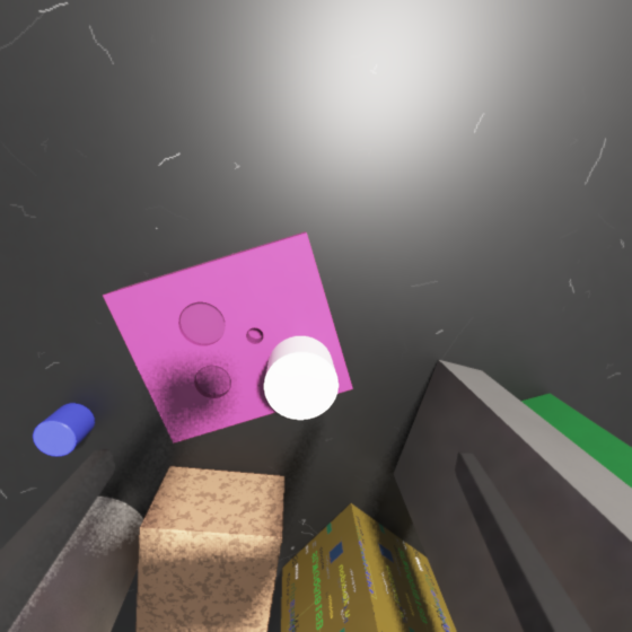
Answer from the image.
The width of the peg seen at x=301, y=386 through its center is 3.8 cm.
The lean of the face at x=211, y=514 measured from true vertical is 0°.
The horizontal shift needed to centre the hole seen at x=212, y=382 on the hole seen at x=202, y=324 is 3.6 cm.
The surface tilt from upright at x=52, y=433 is 90°.
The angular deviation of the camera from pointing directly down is 16°.
